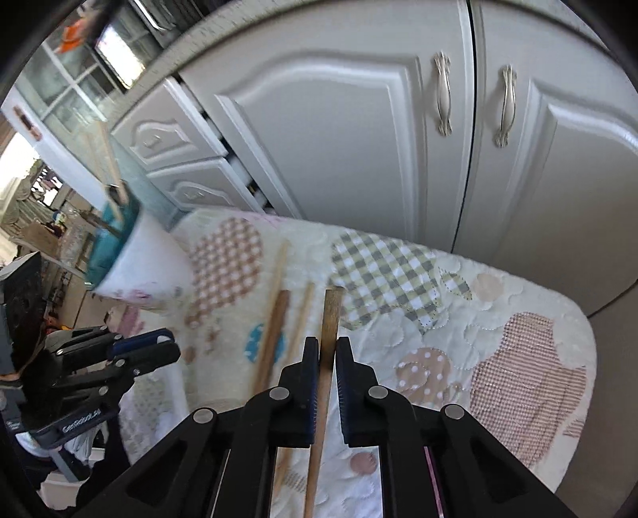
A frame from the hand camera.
For my depth test, please say which of the spot at x=178, y=192 and the spot at x=406, y=372 is the farther object. Return JSON. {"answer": "spot at x=178, y=192"}
distance camera the spot at x=213, y=382
Give it in cm. Return JSON. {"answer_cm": 21.3}
Do you think the spot at x=377, y=429 or the spot at x=426, y=348 is closer to the camera? Return JSON. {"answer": "spot at x=377, y=429"}
